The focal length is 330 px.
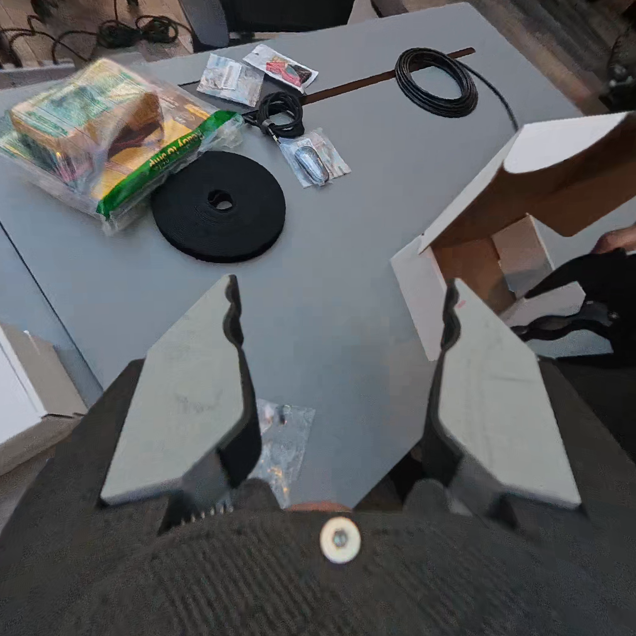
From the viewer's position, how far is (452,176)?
2.113ft

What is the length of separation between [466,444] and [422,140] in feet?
2.42

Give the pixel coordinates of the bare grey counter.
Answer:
(360, 220)

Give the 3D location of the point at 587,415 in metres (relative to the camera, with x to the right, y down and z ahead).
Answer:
(0.060, 0.021, 0.070)

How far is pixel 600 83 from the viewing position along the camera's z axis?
94.45 inches

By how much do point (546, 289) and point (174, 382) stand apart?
0.28 m

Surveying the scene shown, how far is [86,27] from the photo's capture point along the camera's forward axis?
156.4 centimetres

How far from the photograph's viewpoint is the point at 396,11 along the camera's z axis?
0.96 meters

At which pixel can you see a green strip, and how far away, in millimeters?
(169, 161), 484 millimeters

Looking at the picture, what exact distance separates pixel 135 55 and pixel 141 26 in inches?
61.58

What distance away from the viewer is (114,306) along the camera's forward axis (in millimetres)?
446

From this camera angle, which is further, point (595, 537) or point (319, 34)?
point (319, 34)

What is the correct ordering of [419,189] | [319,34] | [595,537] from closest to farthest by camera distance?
[595,537] → [419,189] → [319,34]

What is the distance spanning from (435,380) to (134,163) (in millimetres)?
513

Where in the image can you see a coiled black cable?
(436, 82)

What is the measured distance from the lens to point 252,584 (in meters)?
0.05

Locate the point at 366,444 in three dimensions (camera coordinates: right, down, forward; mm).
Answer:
(67, 166, 440)

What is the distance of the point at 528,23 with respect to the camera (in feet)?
8.13

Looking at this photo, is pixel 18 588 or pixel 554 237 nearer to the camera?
pixel 18 588

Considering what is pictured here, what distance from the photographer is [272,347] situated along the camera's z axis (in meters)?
0.46
